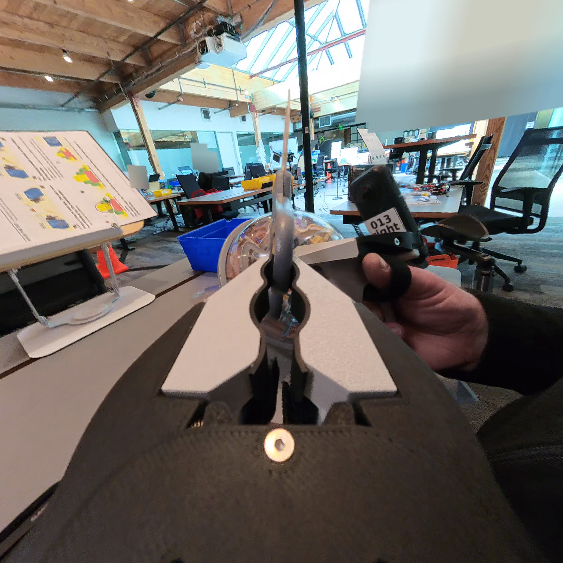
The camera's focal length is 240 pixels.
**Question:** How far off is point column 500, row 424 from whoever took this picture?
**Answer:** 165 mm.

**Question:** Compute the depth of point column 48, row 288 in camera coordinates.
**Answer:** 1199 mm.

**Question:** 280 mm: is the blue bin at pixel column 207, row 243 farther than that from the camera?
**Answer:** Yes.

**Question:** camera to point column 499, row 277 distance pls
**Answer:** 1847 mm.

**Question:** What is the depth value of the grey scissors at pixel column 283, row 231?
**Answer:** 119 mm.

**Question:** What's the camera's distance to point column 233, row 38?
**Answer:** 3667 mm.

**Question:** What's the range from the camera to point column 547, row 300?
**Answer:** 1553 mm.

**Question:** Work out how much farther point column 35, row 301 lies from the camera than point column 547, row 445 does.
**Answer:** 1042 mm.

